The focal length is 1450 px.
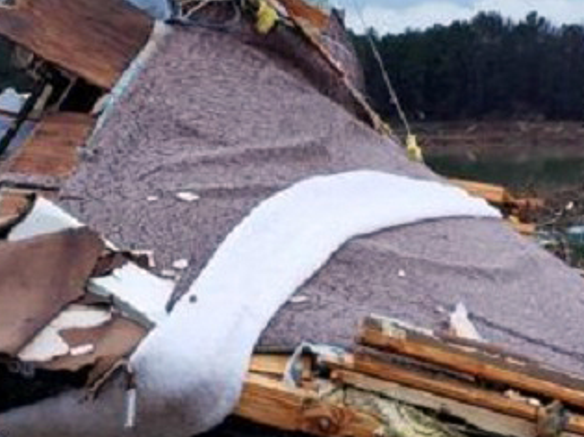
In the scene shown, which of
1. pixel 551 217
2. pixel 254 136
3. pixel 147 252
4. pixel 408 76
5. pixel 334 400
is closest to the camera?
pixel 334 400

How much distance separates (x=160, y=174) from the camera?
18.0 feet

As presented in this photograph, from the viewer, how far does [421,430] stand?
411 cm

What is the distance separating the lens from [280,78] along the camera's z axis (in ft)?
21.4

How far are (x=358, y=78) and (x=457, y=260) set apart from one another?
7.79 feet

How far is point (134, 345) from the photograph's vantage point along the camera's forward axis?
418cm

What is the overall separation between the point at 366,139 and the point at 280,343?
2.29 metres

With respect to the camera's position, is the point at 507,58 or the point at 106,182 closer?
the point at 106,182

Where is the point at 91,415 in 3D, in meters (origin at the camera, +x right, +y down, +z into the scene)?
(-0.59, 0.58, 4.24)

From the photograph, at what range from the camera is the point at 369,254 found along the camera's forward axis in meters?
5.12

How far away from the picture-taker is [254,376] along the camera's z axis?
13.8 feet

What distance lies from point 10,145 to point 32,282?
6.94 feet

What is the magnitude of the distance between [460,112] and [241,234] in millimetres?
54165

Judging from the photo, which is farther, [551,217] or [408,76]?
[408,76]

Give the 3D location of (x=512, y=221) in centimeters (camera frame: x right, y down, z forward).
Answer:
(110, 1, 728)

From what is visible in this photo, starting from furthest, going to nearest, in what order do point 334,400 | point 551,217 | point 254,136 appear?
point 551,217, point 254,136, point 334,400

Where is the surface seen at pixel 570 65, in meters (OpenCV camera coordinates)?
(11.94, -6.59, 62.50)

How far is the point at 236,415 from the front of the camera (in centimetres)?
421

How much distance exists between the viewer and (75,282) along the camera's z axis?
14.4ft

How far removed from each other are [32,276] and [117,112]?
61.1 inches

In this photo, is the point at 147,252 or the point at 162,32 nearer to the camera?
the point at 147,252

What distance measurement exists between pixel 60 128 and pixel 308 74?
139 centimetres

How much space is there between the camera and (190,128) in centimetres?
580
